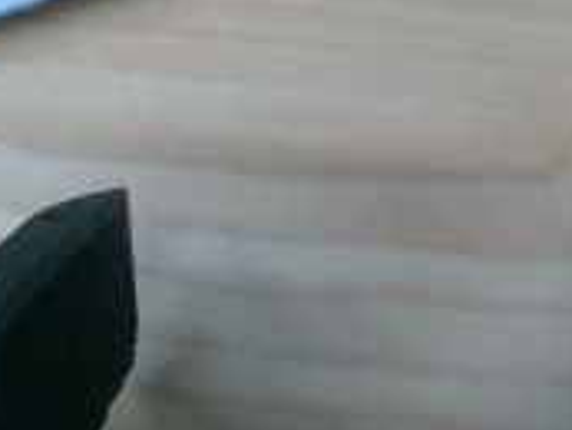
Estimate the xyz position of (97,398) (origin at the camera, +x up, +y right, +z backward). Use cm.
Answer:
(-2.1, -2.1, -8.4)

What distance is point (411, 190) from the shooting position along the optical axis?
4.78 inches

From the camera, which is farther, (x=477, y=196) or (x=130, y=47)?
(x=130, y=47)

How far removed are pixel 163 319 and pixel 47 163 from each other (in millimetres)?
37

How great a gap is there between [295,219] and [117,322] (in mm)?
40

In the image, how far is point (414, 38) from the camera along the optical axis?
13.6 cm

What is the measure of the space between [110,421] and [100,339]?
0.03 meters

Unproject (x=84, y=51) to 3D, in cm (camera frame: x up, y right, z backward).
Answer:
(3.2, -3.9, -14.1)

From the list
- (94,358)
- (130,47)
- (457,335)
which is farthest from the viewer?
(130,47)

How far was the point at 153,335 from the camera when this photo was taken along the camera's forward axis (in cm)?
11.3

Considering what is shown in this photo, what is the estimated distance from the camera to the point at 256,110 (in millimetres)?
131

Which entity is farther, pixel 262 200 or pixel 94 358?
pixel 262 200

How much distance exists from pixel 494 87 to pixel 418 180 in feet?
0.08

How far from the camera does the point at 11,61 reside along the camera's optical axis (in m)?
0.14

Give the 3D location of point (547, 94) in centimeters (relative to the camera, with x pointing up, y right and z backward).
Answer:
(2.2, 4.8, -12.8)

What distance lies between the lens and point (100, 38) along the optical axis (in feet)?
0.47

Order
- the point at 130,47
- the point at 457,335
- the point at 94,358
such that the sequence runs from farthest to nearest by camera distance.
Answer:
1. the point at 130,47
2. the point at 457,335
3. the point at 94,358

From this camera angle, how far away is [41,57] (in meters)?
0.14

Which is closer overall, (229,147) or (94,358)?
(94,358)

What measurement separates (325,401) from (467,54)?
70 millimetres

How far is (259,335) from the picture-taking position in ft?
0.37

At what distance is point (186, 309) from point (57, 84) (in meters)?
0.05

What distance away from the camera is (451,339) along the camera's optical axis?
0.11m
